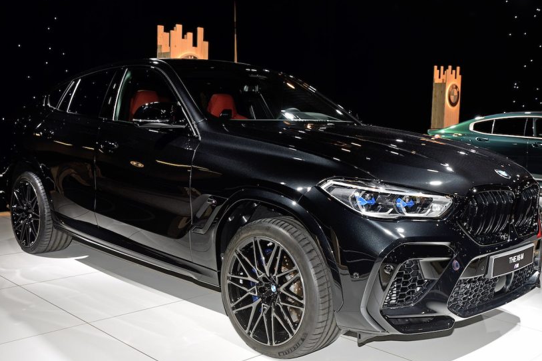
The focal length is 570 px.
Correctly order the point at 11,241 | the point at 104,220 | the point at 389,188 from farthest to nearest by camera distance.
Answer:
1. the point at 11,241
2. the point at 104,220
3. the point at 389,188

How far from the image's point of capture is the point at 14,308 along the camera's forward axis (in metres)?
3.32

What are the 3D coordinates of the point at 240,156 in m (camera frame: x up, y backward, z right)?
(0.11, -2.74, -0.14)

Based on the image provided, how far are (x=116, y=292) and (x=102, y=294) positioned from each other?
0.08 meters

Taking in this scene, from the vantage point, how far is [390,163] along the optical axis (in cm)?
245

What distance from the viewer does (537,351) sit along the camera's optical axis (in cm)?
289

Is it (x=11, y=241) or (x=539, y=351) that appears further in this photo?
(x=11, y=241)

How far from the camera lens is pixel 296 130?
2.95 metres

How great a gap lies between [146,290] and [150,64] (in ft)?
4.67

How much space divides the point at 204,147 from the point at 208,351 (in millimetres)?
1001

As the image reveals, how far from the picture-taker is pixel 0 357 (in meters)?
2.67

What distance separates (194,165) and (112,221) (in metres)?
0.85

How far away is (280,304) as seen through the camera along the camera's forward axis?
2581mm

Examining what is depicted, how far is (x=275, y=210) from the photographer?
8.66 feet

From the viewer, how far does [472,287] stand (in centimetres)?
247

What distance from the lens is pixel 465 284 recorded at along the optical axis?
2416 millimetres

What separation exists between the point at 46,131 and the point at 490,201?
3.06 metres

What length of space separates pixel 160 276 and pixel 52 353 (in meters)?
1.29

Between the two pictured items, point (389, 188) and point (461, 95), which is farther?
point (461, 95)

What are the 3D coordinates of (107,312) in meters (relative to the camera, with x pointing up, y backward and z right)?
(-0.75, -3.28, -0.93)

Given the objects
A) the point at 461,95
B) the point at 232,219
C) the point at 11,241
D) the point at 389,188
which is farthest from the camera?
the point at 461,95

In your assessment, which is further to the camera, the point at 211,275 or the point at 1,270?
the point at 1,270

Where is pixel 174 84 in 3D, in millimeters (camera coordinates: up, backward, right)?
(530, -3173, -537)
